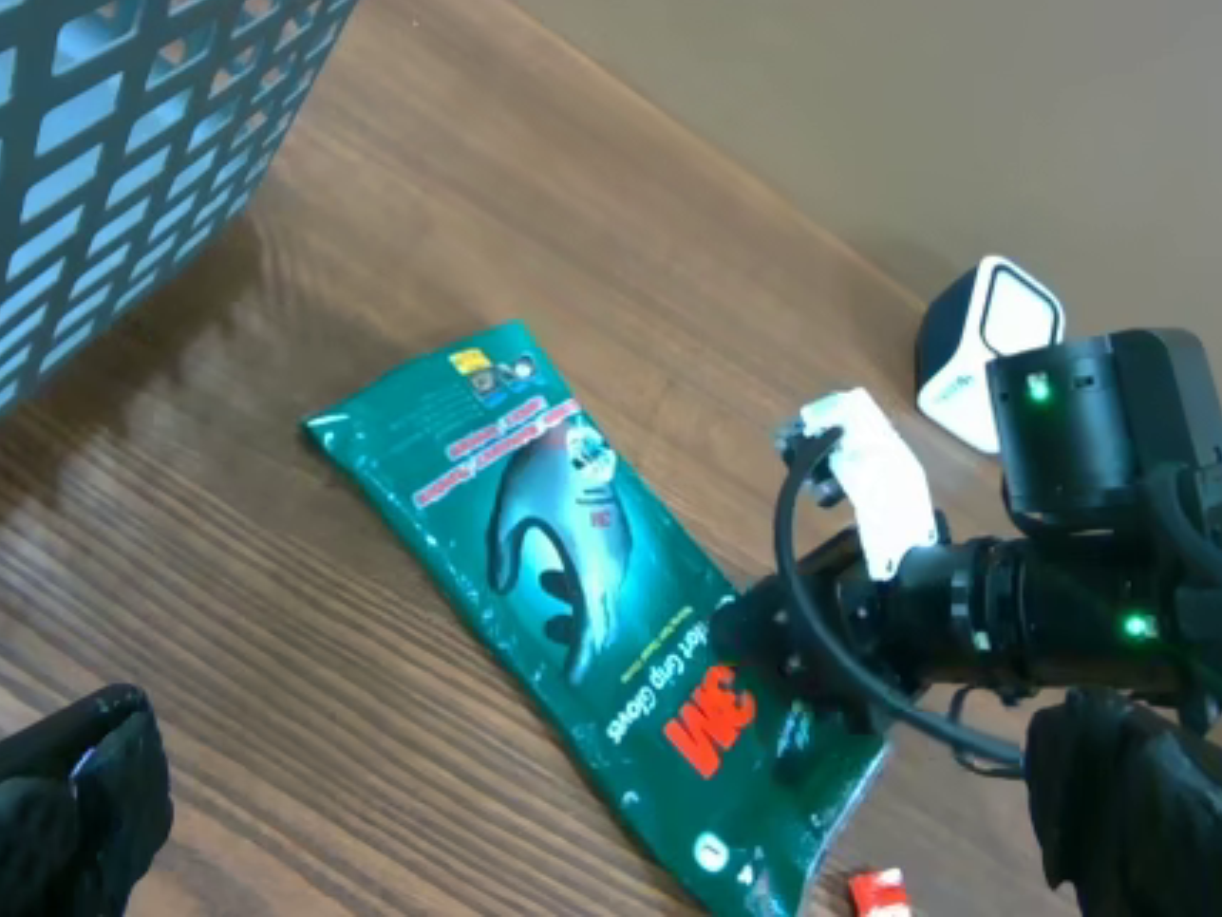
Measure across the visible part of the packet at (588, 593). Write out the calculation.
Actual span: about 29.0 cm
Endpoints: (396, 371), (818, 858)
Apparent span = sqrt((818 - 396)^2 + (858 - 371)^2) = 644 px
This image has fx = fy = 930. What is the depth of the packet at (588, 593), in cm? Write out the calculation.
Distance from the camera = focal length * actual span / apparent span = 930 * 29.0 / 644 = 41.9 cm
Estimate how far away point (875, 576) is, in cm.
37.4
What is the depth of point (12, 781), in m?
0.072
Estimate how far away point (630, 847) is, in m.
0.376
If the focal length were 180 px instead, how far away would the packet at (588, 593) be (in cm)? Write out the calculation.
Distance from the camera = focal length * actual span / apparent span = 180 * 29.0 / 644 = 8.1 cm
